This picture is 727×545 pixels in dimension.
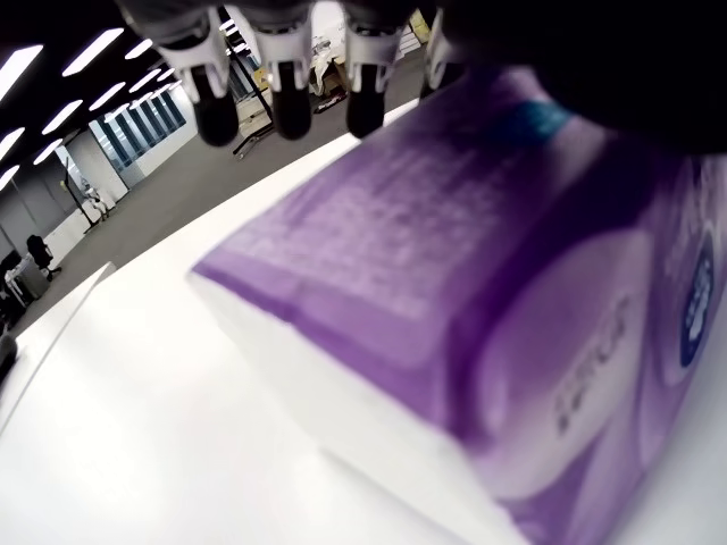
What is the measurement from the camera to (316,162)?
41.0cm

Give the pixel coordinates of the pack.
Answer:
(456, 328)
